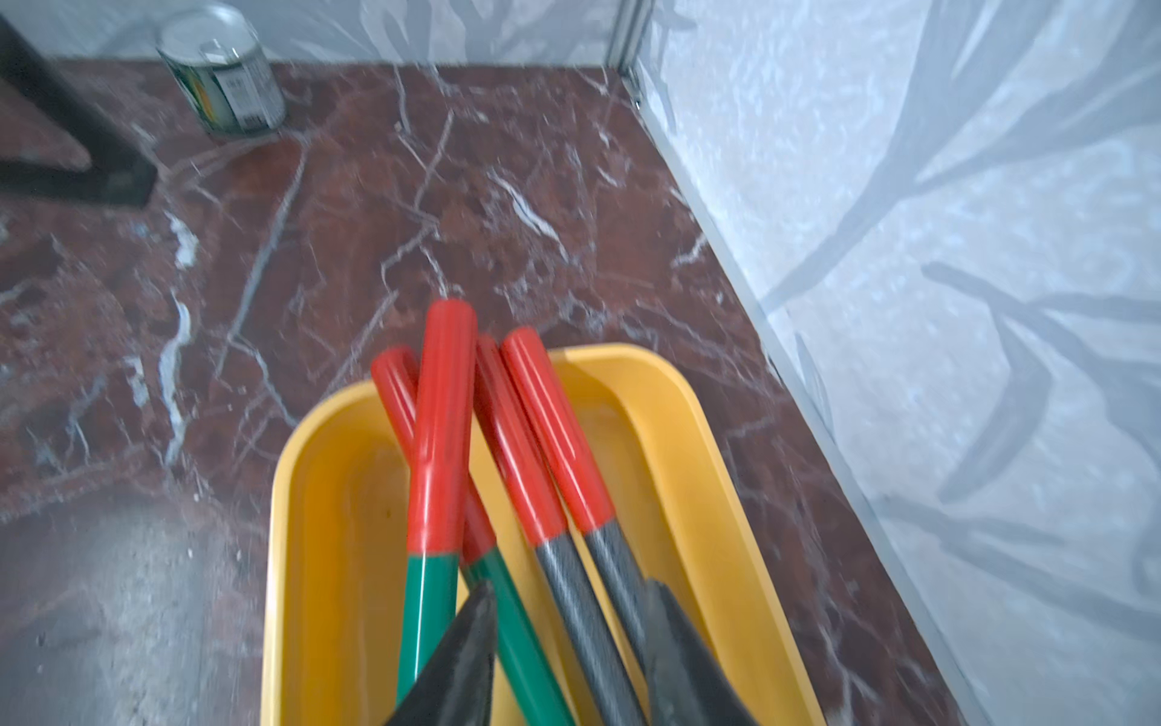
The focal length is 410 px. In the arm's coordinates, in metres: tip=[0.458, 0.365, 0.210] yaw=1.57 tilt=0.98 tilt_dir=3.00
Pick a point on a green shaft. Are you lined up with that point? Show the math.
Green shaft: at (522, 656)
Going straight down, the gripper lands at: (516, 601)
Gap right in the image ≈ 0.005 m
Gap up in the image ≈ -0.023 m
Image right, in the arm's axes = (cos(yaw), sin(yaw)) = (cos(1.57), sin(1.57)) = (0.001, 1.000)
Image up, in the arm's axes = (-sin(yaw), cos(yaw)) = (-1.000, 0.001)
Move = gap right · image right + gap up · image up = 0.005 · (0.001, 1.000) + (-0.023) · (-1.000, 0.001) = (0.023, 0.005) m
New position = tip + move = (0.458, 0.365) + (0.023, 0.005) = (0.481, 0.370) m
Length of the move = √(0.023² + 0.005²) = 0.024 m
Lined up (within 0.02 m)? 0.024 ≥ 0.02, so no
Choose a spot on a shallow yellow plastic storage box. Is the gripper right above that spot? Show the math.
Shallow yellow plastic storage box: at (340, 480)
Going straight down, the gripper lands at: (516, 601)
Gap right in the image ≈ -0.109 m
Gap up in the image ≈ 0.061 m
Image right, in the arm's axes = (cos(yaw), sin(yaw)) = (cos(1.57), sin(1.57)) = (0.001, 1.000)
Image up, in the arm's axes = (-sin(yaw), cos(yaw)) = (-1.000, 0.001)
Move = gap right · image right + gap up · image up = -0.109 · (0.001, 1.000) + 0.061 · (-1.000, 0.001) = (-0.061, -0.109) m
New position = tip + move = (0.458, 0.365) + (-0.061, -0.109) = (0.397, 0.256) m
Length of the move = √((-0.061)² + (-0.109)²) = 0.125 m
Lined up (within 0.02 m)? 0.125 ≥ 0.02, so no
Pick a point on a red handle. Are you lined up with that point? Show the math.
Red handle: at (526, 356)
Going straight down, the gripper lands at: (516, 601)
Gap right in the image ≈ -0.005 m (as if seen from straight overhead; perspective puts the point's pixel right of the landing spot)
Gap up in the image ≈ 0.115 m
Image right, in the arm's axes = (cos(yaw), sin(yaw)) = (cos(1.57), sin(1.57)) = (0.001, 1.000)
Image up, in the arm's axes = (-sin(yaw), cos(yaw)) = (-1.000, 0.001)
Move = gap right · image right + gap up · image up = -0.005 · (0.001, 1.000) + 0.115 · (-1.000, 0.001) = (-0.115, -0.005) m
New position = tip + move = (0.458, 0.365) + (-0.115, -0.005) = (0.343, 0.360) m
Length of the move = √((-0.115)² + (-0.005)²) = 0.115 m
Lined up (within 0.02 m)? 0.115 ≥ 0.02, so no
